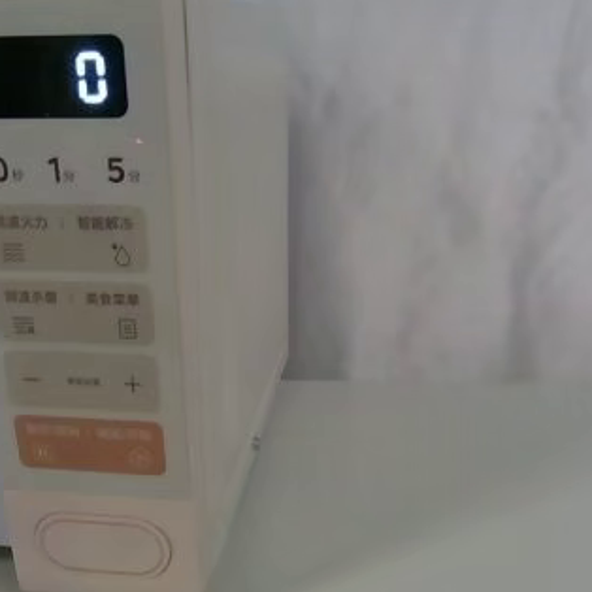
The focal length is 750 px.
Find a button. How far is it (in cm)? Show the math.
Position in the image: (42, 379)
Endpoints: (5, 377), (156, 383)
Size in the image = √((156 − 5)² + (383 − 377)²) = 151 px
Physical size ≈ 5.7 cm
Depth = focal length × physical size / size in the image = 750 × 5.7 / 151 = 28.3 cm
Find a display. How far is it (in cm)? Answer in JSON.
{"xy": [17, 74], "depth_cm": 22.9}
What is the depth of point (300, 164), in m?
0.57
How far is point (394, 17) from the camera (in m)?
0.53
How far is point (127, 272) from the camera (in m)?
0.25
